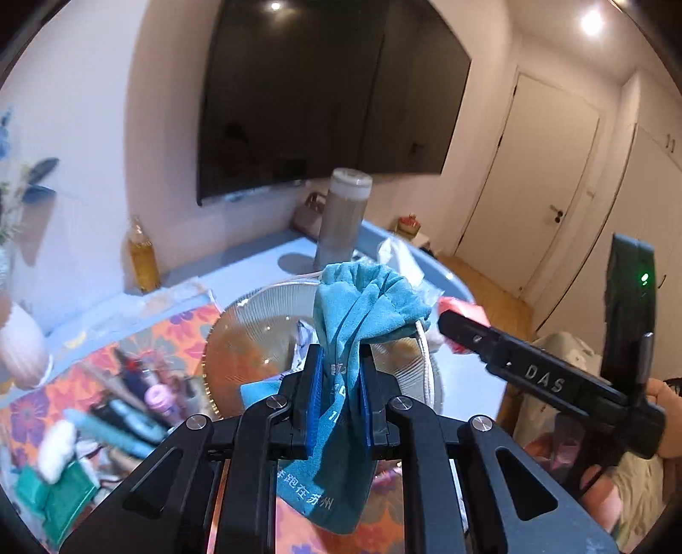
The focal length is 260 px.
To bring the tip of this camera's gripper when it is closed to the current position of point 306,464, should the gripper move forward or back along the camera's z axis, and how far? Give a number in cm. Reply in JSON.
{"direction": "back", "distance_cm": 4.4}

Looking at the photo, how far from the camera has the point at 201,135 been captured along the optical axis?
0.832 feet

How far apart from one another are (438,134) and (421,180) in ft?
1.175

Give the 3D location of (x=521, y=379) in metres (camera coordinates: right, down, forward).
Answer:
(0.086, 0.045, 0.095)

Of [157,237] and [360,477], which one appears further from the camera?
[157,237]

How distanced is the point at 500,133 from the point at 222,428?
269.1cm

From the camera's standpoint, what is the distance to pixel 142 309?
0.332 metres

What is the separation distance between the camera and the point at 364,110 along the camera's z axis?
444 millimetres

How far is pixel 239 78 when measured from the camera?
23.9cm

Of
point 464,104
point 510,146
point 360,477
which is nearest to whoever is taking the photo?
point 360,477

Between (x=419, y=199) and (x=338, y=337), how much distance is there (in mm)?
1262

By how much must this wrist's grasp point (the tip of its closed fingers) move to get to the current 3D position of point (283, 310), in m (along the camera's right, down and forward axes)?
(-0.075, 0.002, 0.229)

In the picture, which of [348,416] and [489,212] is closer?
[348,416]

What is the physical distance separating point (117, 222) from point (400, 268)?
18.93 inches

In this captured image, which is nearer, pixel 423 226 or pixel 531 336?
pixel 423 226

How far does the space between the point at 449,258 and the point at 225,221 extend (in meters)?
2.505

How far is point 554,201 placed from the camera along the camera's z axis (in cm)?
165.7

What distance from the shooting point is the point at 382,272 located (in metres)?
0.143

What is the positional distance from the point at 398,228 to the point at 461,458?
115.4 centimetres

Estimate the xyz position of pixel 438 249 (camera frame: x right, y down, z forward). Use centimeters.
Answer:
(90.6, -31.5, 221.4)

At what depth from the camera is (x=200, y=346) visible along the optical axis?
0.314 meters

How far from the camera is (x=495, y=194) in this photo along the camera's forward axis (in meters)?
2.065

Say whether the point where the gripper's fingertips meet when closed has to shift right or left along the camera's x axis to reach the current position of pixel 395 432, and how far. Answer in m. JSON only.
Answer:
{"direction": "right", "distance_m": 0.018}

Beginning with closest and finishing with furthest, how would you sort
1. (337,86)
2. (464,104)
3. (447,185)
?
(337,86) → (464,104) → (447,185)

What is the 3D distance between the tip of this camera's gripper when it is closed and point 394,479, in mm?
217

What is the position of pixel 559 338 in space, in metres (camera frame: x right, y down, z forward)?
(1.073, 0.261, 0.914)

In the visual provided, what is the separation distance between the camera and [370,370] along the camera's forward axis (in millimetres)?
100
